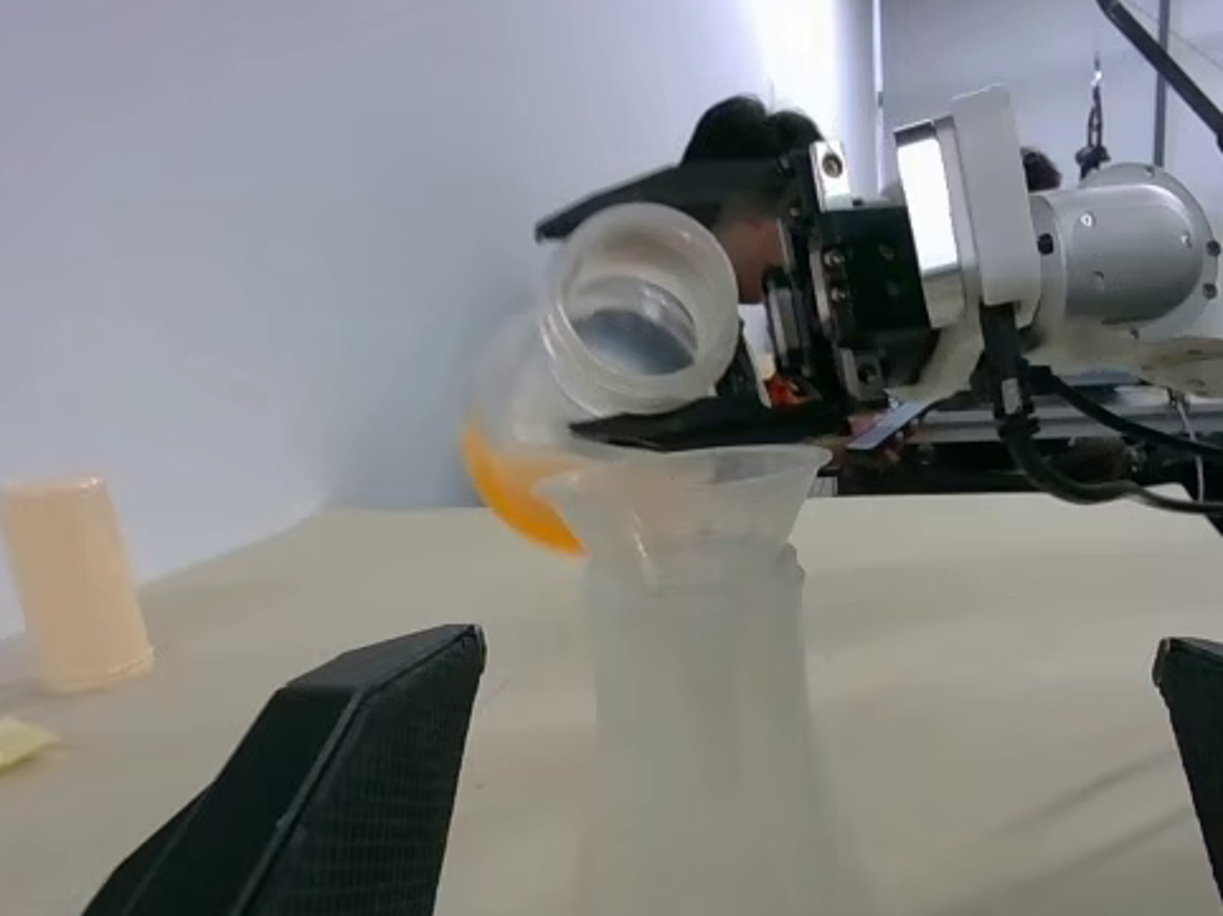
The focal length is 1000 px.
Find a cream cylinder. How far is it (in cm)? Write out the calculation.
Location: (59, 523)
Edges: (50, 484), (99, 686)
Apparent size = √((99 - 50)² + (686 - 484)²) = 208 px
Actual size ≈ 10.8 cm
Depth = focal length · actual size / apparent size = 1000 · 10.8 / 208 = 51.9 cm
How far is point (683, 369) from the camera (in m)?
0.261
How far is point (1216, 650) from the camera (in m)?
0.096
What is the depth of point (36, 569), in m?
0.492
